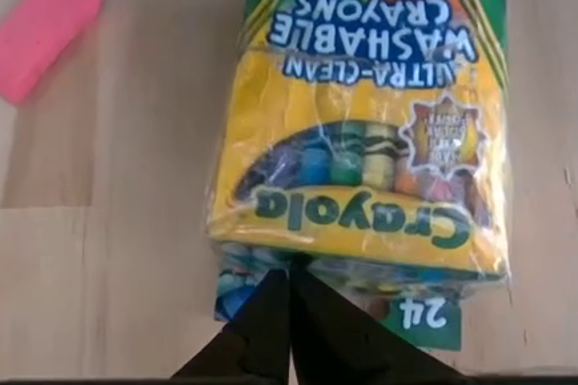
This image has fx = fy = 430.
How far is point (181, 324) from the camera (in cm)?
12.7
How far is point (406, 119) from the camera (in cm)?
10.2
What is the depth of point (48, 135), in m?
0.142
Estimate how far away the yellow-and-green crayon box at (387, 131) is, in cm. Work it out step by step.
Real size ~ 6.6 cm
Edge pixels: (225, 131), (504, 131)
Size in pixels = 504 - 225 = 279 px
Depth = focal length * real size / size in pixels = 430 * 6.6 / 279 = 10.2 cm
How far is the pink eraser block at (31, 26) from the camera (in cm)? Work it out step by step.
Real size ~ 2.1 cm
Edge pixels: (13, 10), (61, 52)
Size in pixels = sqrt((61 - 13)**2 + (52 - 10)**2) = 64 px
Depth = focal length * real size / size in pixels = 430 * 2.1 / 64 = 14.1 cm
